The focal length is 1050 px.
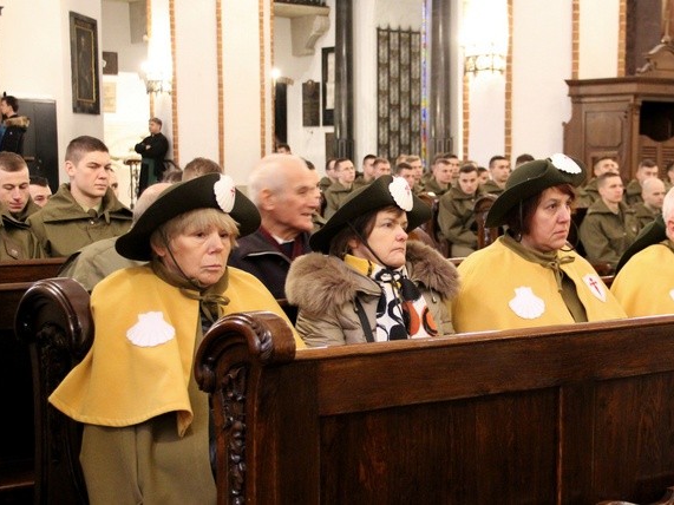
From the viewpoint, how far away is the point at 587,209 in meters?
9.69

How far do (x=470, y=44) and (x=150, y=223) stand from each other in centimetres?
1205

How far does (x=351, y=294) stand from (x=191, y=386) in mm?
655

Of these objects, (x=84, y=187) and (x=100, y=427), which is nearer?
(x=100, y=427)

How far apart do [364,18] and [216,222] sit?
1770cm

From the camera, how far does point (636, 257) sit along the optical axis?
4448 millimetres

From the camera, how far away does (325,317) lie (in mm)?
3368

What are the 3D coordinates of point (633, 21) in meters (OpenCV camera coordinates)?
(4.23, -3.30, 14.98)

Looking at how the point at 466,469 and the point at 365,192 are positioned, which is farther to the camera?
the point at 365,192

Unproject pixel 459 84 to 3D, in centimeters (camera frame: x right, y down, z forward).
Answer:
(217, -297, 1853)

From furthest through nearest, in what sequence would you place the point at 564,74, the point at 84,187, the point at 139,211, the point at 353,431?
the point at 564,74 > the point at 84,187 > the point at 139,211 > the point at 353,431

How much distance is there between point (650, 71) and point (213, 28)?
675cm

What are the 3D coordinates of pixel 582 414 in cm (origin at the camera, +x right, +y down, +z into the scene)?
(65, 43, 278)

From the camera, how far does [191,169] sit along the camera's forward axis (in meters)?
5.96

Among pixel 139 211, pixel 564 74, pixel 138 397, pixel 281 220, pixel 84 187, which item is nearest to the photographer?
pixel 138 397

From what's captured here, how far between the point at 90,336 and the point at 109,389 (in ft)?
0.51

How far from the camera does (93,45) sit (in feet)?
50.3

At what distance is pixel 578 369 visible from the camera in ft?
9.05

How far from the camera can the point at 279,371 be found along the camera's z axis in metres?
2.27

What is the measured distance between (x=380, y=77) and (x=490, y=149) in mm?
5988

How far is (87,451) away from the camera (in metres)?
2.92

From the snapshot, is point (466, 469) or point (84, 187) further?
point (84, 187)

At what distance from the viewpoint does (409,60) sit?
20.6 metres
